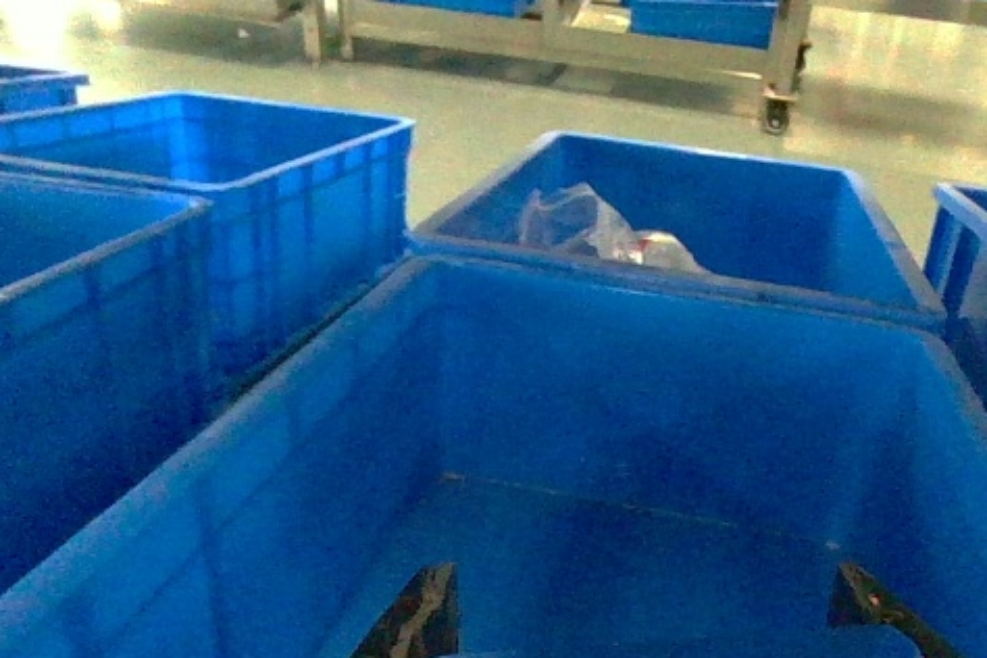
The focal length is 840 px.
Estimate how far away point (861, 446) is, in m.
0.52
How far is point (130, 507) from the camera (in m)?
0.27
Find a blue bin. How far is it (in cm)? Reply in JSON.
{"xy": [842, 244], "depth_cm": 82.5}
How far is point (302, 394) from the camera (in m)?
0.37
